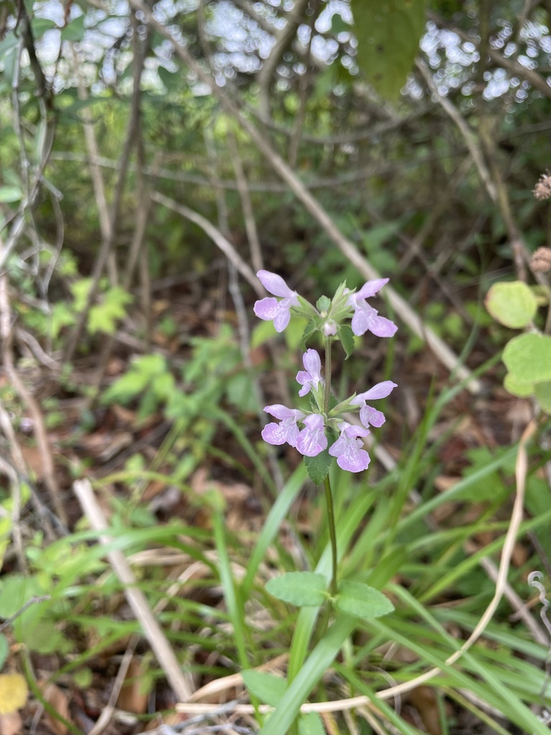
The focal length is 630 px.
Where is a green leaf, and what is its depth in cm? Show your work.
Location: (299, 588)
Opposite edges: (266, 585), (326, 592)
Size in pixels = sqrt((326 - 266)^2 + (592 - 585)^2) = 60 px
True size ≈ 2.3 cm
Distance from the camera = focal length * true size / size in pixels = 630 * 2.3 / 60 = 24.1 cm
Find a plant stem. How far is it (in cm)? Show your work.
Location: (328, 482)
Opposite edges: (328, 336), (332, 594)
Size in pixels = sqrt((332 - 328)^2 + (594 - 336)^2) = 258 px
True size ≈ 9.2 cm
Distance from the camera = focal length * true size / size in pixels = 630 * 9.2 / 258 = 22.5 cm
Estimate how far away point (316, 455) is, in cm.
20.4
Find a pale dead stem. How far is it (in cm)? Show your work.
Location: (459, 652)
Opposite edges: (189, 713), (536, 428)
Size in pixels = sqrt((536 - 189)^2 + (713 - 428)^2) = 449 px
True size ≈ 20.4 cm
Distance from the camera = focal length * true size / size in pixels = 630 * 20.4 / 449 = 28.6 cm
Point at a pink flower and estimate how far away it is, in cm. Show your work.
Location: (273, 304)
Opposite edges: (268, 270), (280, 331)
Size in pixels = sqrt((280 - 268)^2 + (331 - 270)^2) = 62 px
True size ≈ 2.0 cm
Distance from the camera = focal length * true size / size in pixels = 630 * 2.0 / 62 = 20.3 cm
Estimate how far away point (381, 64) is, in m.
0.34
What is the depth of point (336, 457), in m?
0.21
